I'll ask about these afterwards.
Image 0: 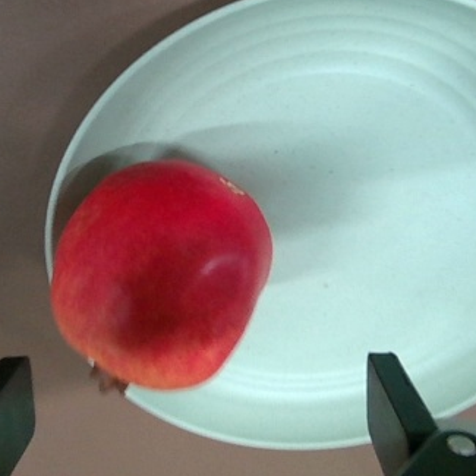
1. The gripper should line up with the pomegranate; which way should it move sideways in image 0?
left
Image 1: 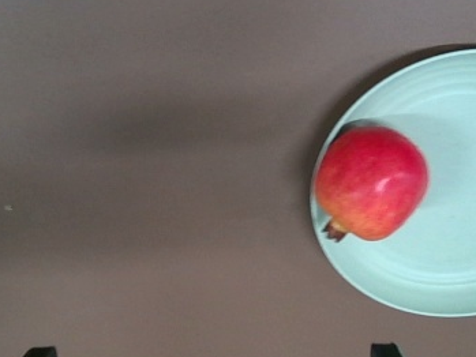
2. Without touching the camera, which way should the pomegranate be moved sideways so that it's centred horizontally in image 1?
left
